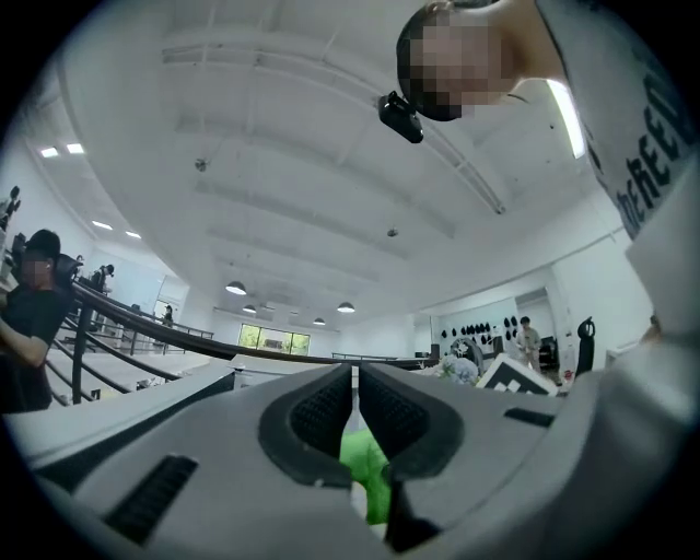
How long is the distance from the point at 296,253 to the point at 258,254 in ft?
3.81

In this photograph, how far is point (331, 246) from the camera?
431.0cm

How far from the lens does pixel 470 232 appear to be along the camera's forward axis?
124.49 inches

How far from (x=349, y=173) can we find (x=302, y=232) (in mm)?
1902

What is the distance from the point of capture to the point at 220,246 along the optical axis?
4100 mm

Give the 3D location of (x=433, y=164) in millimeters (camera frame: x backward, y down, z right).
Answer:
(-2152, -1858, 1300)

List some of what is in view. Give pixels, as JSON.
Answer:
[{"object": "cloth", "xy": [369, 474]}]

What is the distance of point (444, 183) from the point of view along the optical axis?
7.948 ft

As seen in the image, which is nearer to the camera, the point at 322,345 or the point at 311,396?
the point at 311,396

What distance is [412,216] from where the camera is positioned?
3.24 meters

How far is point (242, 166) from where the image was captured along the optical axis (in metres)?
2.29

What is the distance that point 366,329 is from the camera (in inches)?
226.18

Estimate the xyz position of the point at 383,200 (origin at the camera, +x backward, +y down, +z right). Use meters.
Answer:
(-2.987, -1.559, 0.606)

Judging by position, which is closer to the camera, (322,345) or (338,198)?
(338,198)

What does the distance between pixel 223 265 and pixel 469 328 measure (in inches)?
319.75

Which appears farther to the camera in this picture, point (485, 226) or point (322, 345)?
point (322, 345)

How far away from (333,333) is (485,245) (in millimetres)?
5499

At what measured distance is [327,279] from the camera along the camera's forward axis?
18.066 ft
